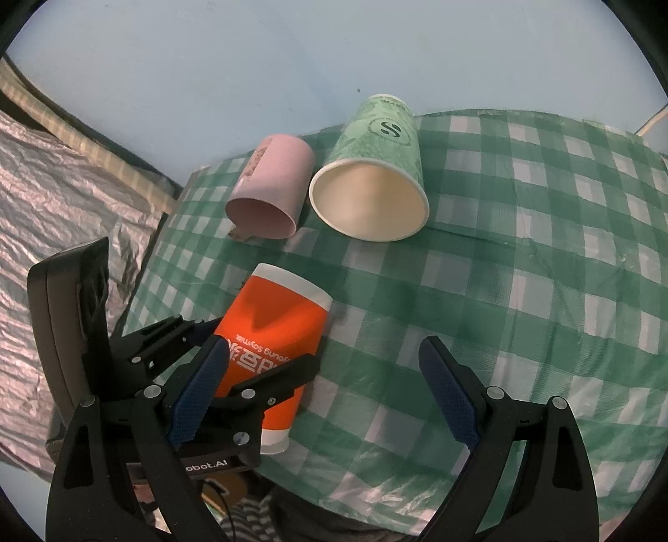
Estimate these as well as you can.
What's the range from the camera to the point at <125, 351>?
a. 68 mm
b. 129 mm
b. 129 mm
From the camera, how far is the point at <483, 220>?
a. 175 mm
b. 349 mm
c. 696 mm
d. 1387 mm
a. 175 mm
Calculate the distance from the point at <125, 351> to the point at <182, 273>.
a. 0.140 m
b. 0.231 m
b. 0.231 m
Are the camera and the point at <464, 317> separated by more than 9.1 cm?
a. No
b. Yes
b. Yes
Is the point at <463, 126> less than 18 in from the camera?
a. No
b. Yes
b. Yes
